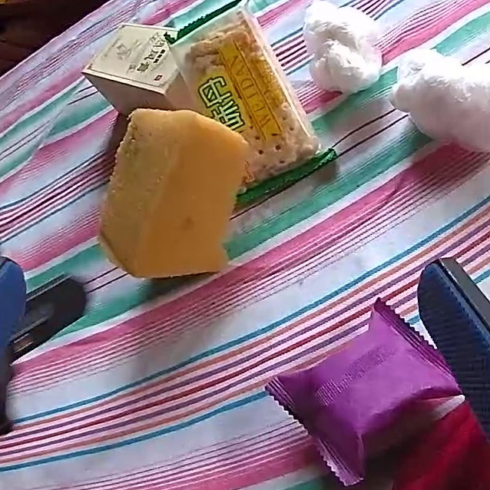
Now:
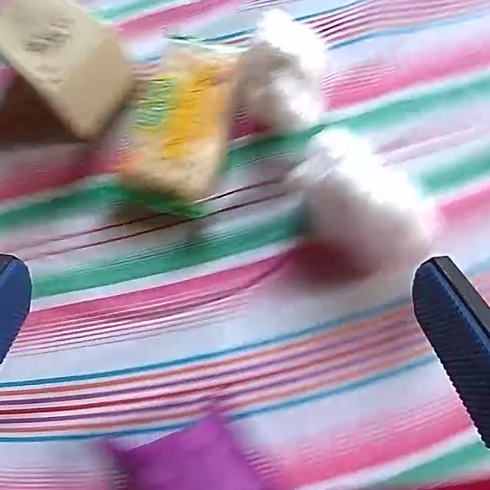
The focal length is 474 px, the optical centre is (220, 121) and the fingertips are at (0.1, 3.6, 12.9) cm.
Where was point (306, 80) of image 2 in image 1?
[356, 45]
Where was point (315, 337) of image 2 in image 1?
[456, 229]
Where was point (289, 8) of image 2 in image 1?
out of view
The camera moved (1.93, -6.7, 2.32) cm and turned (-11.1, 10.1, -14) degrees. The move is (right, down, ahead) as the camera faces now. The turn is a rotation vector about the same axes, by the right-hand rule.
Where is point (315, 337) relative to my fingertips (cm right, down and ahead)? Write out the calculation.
In image 1: (456, 229)
Lens distortion: large, but it has little effect on this depth
Without the rotation = (456, 229) rotated by (11.1, -10.1, 14) degrees = (335, 171)
Disparity in y = 171 − 337 = -166 px
Pixels from centre = 171 − 121 = 50 px
Depth = (focal length × move down − pixels from centre × move ahead) ÷ disparity = (474 × (-6.7) − 50 × 2.32) ÷ (-166) = (-3175.8 − 116) ÷ (-166) = -3291.8 ÷ (-166) = 19.8 cm
Right of the camera ≈ 4.3 cm
Down from the camera ≈ 9.9 cm
Offset = (right, down, depth) − fingertips = (4.3, 9.9, 19.8) − (0.1, 3.6, 12.9) = (4.2, 6.3, 6.9) cm
Between the fingers? no
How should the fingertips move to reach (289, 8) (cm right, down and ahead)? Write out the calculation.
In image 1: out of view, so can't triangulate
Depth by eye ≈ 29.7 cm
Right of the camera ≈ 4.5 cm
Down from the camera ≈ -7.3 cm
Offset = (right, down, depth) − fingertips = (4.5, -7.3, 29.7) − (0.1, 3.6, 12.9) = (4.4, -10.9, 16.8) cm
Between the fingers? no
